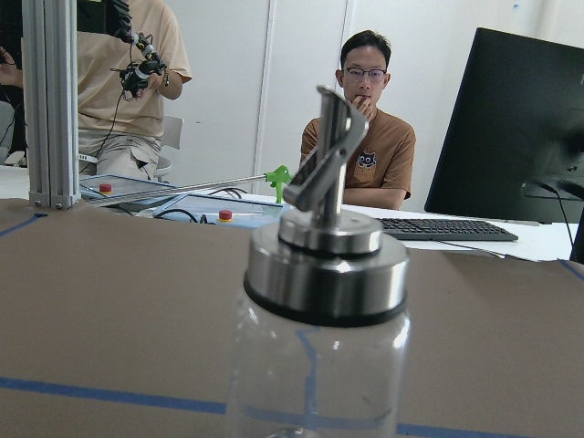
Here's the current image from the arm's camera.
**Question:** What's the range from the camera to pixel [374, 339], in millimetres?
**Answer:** Pixel [374, 339] sits about 118 millimetres away.

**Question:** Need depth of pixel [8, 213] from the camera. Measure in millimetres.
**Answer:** I'd estimate 608 millimetres.

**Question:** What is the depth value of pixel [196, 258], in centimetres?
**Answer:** That's 53.2 centimetres.

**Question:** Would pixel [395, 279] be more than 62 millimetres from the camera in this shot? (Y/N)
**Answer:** Y

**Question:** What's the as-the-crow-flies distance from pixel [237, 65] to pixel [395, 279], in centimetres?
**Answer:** My estimate is 248.3 centimetres.

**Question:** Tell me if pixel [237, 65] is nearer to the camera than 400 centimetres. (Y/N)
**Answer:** Y

